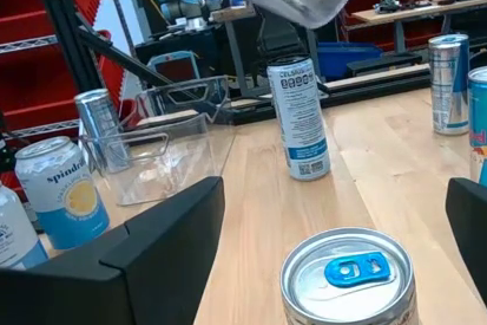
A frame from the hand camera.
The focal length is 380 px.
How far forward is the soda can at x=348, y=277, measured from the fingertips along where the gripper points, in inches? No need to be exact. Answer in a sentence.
Looking down the gripper's axis, the fingertips are behind the soda can at x=348, y=277 by 2 inches.
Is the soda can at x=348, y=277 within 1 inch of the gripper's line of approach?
No
